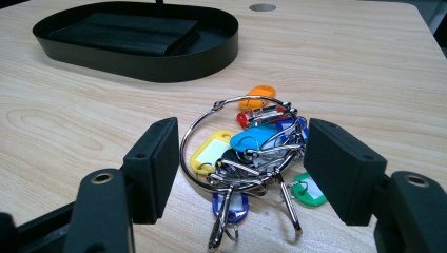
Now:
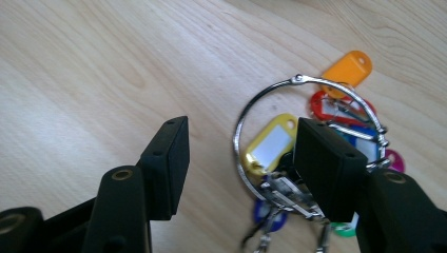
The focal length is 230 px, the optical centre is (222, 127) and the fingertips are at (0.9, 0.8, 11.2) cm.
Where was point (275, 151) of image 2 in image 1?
[217, 153]
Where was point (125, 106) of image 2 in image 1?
[87, 165]
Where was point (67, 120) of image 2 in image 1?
[34, 188]
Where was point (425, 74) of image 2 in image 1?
[318, 84]
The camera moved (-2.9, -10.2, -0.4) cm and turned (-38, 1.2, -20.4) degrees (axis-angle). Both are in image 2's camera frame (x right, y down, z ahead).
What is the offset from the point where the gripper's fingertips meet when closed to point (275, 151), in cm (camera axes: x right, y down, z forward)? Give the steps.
In image 1: (217, 153)
Lens distortion: small
Corrected for the turn = (217, 153) rotated by (38, -1.2, 20.4) degrees = (232, -16)
Parallax in y = -16 - 151 = -167 px
Pixels from centre = -16 - 127 = -143 px
Depth = (focal length * move down - pixels from centre * move ahead) / parallax = (230 * (-10.2) - (-143) * (-0.4)) / (-167) = (-2346 - 57.2) / (-167) = -2403.2 / (-167) = 14.4 cm
Right of the camera = (x - centre x) * depth / focal length = (275 - 222) * 14.4 / 230 = 3.3 cm
Down from the camera = (y - centre y) * depth / focal length = (151 - 127) * 14.4 / 230 = 1.5 cm
From the fingertips = (right, down, depth) - fingertips = (3.3, 1.5, 14.4) - (0.9, 0.8, 11.2) = (2.4, 0.7, 3.2) cm
Between the fingers? no
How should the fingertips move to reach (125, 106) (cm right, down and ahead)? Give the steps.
In image 1: (87, 165)
Lens distortion: small
Corrected for the turn = (87, 165) rotated by (38, -1.2, 20.4) degrees = (77, -63)
Parallax in y = -63 - 106 = -169 px
Pixels from centre = -63 - 127 = -190 px
Depth = (focal length * move down - pixels from centre * move ahead) / parallax = (230 * (-10.2) - (-190) * (-0.4)) / (-169) = (-2346 - 76) / (-169) = -2422 / (-169) = 14.3 cm
Right of the camera = (x - centre x) * depth / focal length = (125 - 222) * 14.3 / 230 = -6.0 cm
Down from the camera = (y - centre y) * depth / focal length = (106 - 127) * 14.3 / 230 = -1.3 cm
From the fingertips = (right, down, depth) - fingertips = (-6.0, -1.3, 14.3) - (0.9, 0.8, 11.2) = (-6.9, -2.1, 3.1) cm
Between the fingers? no
